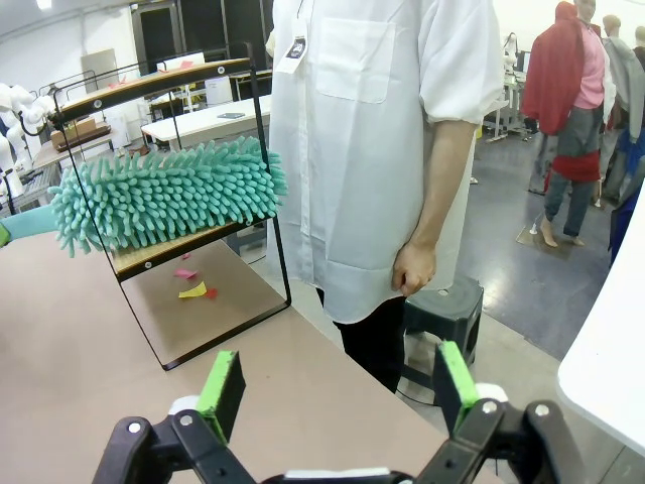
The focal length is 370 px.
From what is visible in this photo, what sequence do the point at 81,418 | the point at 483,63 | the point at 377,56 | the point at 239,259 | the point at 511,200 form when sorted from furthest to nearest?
1. the point at 511,200
2. the point at 239,259
3. the point at 377,56
4. the point at 483,63
5. the point at 81,418

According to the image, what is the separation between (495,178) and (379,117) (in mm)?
2759

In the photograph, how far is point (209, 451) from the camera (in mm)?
81

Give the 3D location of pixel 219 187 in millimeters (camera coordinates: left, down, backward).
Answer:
(118, -72, -398)

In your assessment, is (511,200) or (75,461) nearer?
(75,461)

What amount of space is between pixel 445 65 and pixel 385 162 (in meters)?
0.172

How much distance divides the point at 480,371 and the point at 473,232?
111.2 centimetres

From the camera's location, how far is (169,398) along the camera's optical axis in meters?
0.395

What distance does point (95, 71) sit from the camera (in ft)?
14.965

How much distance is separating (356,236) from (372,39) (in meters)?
0.312

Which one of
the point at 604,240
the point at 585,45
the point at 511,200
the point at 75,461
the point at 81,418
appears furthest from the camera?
the point at 511,200

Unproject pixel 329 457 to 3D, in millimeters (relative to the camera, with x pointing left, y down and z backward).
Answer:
(-6, 211, -328)

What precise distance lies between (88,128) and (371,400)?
8.198 ft

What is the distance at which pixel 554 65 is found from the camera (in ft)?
4.782

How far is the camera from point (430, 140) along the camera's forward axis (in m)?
0.537

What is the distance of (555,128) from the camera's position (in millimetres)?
1599

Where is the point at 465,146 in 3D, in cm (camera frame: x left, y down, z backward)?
(-20.6, -15.0, -48.4)

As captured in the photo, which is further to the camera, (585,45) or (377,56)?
(585,45)

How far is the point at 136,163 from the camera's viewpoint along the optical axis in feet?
1.209

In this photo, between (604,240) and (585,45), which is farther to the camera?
(604,240)

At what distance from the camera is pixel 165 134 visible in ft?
5.487

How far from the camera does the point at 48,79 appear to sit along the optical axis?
3937mm

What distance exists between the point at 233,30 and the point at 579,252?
8.019 metres
